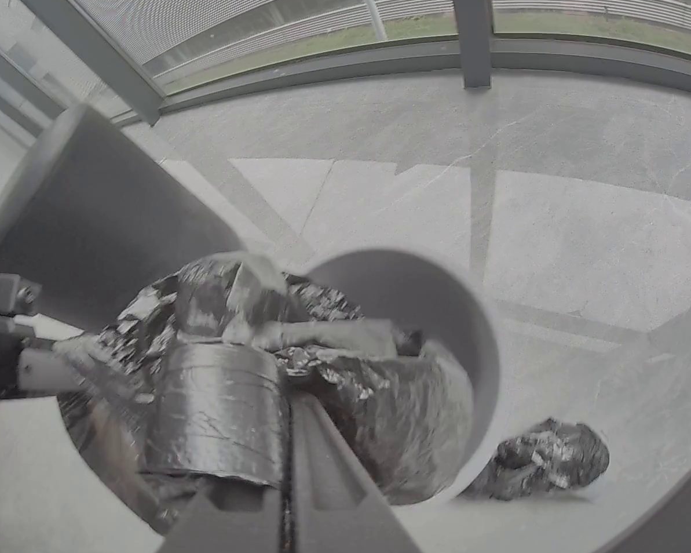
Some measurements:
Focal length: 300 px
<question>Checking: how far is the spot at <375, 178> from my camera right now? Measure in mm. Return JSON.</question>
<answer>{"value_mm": 556}</answer>
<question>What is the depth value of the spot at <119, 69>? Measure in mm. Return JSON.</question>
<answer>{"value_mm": 815}</answer>
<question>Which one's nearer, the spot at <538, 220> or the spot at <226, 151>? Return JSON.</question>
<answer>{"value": "spot at <538, 220>"}</answer>
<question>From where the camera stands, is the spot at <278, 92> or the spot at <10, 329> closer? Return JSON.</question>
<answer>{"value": "spot at <10, 329>"}</answer>
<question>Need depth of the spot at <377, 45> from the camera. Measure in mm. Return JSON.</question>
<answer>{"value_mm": 645}</answer>
